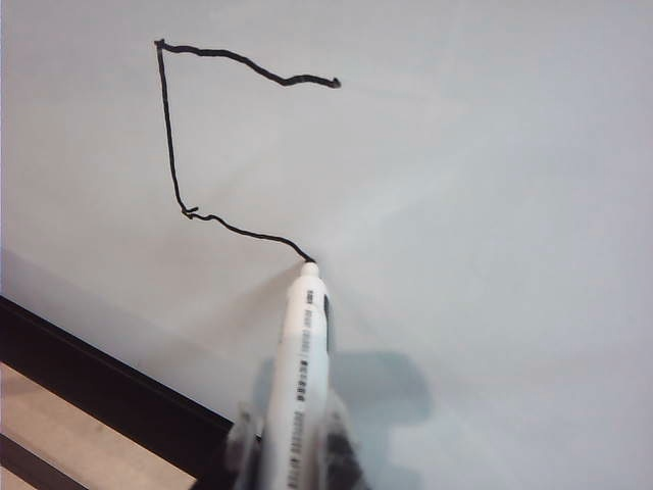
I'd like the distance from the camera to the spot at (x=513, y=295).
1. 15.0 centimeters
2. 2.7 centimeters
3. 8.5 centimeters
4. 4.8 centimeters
1.

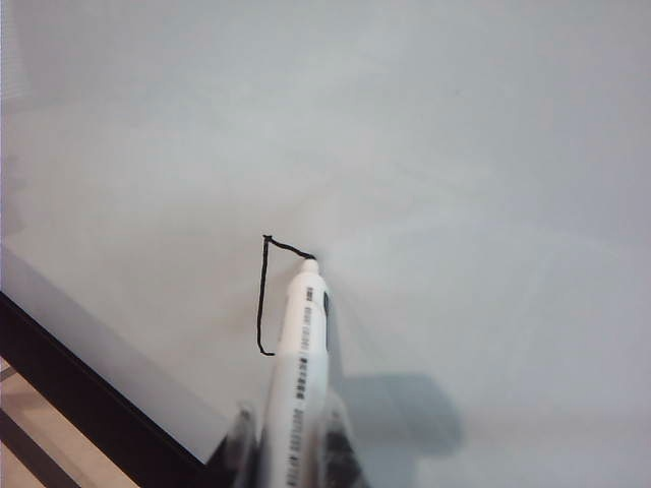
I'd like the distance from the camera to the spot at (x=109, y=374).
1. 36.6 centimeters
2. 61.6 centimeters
1.

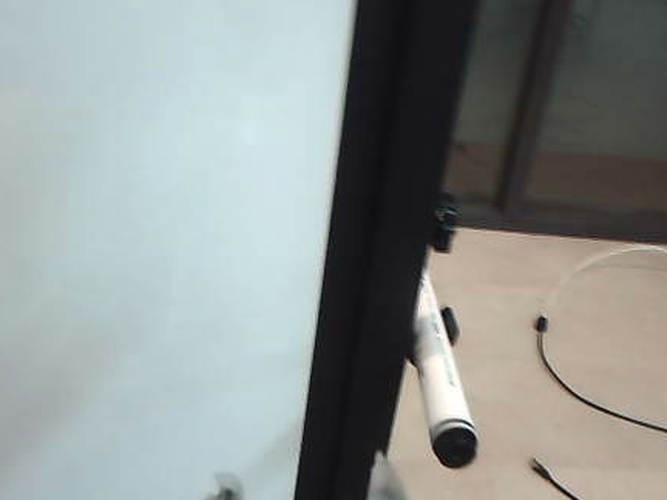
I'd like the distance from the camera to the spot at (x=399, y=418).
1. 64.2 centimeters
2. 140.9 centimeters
2.

